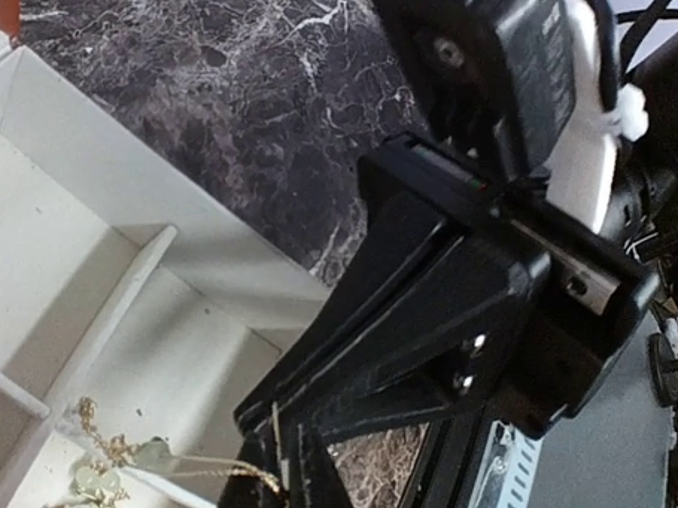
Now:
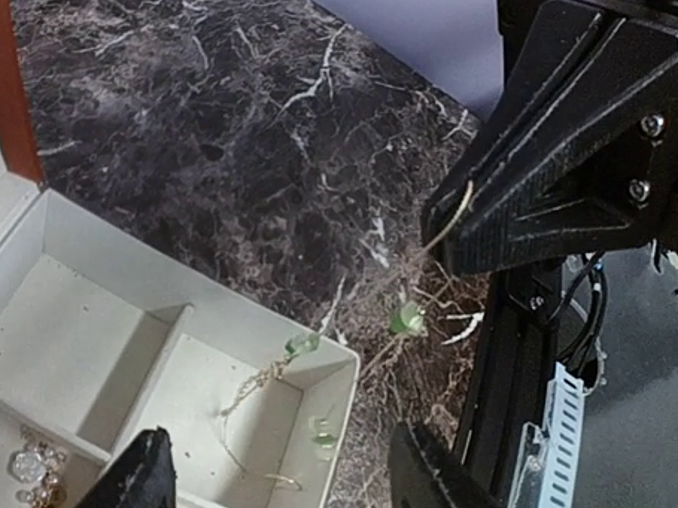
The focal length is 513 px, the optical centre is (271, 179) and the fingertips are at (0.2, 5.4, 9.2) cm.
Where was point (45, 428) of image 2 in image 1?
out of view
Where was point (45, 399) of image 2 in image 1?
out of view
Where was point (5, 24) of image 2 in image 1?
out of view
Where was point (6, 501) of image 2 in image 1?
out of view
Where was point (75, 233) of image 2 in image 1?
[44, 110]
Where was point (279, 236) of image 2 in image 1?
[274, 165]
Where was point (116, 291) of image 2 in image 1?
[80, 195]
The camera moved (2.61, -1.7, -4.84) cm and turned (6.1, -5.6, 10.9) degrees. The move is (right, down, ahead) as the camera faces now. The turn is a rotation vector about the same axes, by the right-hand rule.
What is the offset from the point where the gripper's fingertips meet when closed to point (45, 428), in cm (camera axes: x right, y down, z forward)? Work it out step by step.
Same point in image 1: out of view, so can't triangulate
Depth ~ 17.5 cm
Right of the camera ~ -9.1 cm
Down from the camera ~ 10.0 cm
From the fingertips = (right, down, depth) - fingertips = (-9.1, 10.0, 17.5) - (0.2, 5.4, 9.2) = (-9.3, 4.6, 8.3) cm
Between the fingers? no
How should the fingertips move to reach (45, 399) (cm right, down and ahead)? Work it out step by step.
Same point in image 1: out of view, so can't triangulate
Depth ~ 20.8 cm
Right of the camera ~ -10.6 cm
Down from the camera ~ 10.3 cm
From the fingertips = (right, down, depth) - fingertips = (-10.6, 10.3, 20.8) - (0.2, 5.4, 9.2) = (-10.8, 4.9, 11.6) cm
Between the fingers? no
